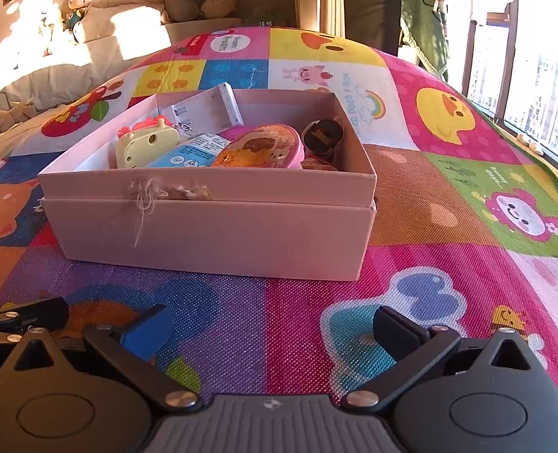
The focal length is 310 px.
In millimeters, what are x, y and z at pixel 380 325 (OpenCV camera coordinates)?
(45, 43, 125)

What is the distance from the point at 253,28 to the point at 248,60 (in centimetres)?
15.1

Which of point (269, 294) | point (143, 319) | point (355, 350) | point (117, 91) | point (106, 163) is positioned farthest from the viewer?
point (117, 91)

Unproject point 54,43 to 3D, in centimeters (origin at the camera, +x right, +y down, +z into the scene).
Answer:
(-106.1, -88.7, 96.5)

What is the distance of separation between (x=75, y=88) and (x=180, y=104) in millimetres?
1175

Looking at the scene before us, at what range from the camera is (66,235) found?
16.5 cm

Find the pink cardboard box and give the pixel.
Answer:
(218, 225)

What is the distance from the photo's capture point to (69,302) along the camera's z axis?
0.496 ft

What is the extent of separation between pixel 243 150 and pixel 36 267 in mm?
174

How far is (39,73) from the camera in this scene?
0.973m

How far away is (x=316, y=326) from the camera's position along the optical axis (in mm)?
149

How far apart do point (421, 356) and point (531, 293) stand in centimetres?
17.7

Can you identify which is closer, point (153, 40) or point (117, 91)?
point (117, 91)

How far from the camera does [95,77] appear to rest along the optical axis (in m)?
1.005

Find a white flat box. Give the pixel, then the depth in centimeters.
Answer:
[206,111], 28.6 centimeters

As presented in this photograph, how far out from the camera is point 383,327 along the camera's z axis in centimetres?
11.9

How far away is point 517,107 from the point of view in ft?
6.017

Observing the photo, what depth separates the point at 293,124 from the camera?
0.289 m

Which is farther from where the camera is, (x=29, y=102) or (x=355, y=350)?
(x=29, y=102)
